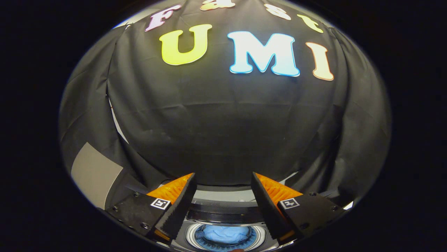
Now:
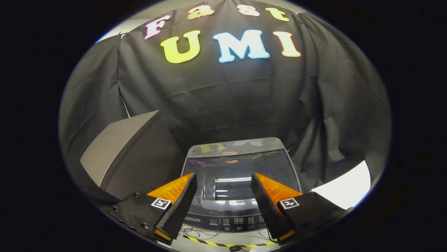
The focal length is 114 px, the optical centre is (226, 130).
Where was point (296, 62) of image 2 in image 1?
[326, 87]
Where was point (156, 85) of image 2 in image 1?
[146, 91]
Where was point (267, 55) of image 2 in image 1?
[297, 73]
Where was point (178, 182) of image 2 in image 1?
on the gripper
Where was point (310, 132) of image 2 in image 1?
[316, 166]
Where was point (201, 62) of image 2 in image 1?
[205, 68]
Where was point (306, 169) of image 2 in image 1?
hidden
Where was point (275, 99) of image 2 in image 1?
[290, 131]
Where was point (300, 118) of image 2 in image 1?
[310, 151]
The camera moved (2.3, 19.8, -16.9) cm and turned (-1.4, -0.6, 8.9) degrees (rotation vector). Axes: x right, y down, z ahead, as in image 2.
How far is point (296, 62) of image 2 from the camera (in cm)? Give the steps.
Match in image 1: (326, 87)
Lens distortion: too large to triangulate
Depth by eye ~ 59.5 cm
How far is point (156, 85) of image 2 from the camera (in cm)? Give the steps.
Match in image 1: (146, 91)
Lens distortion: too large to triangulate
Depth by eye ~ 71.7 cm
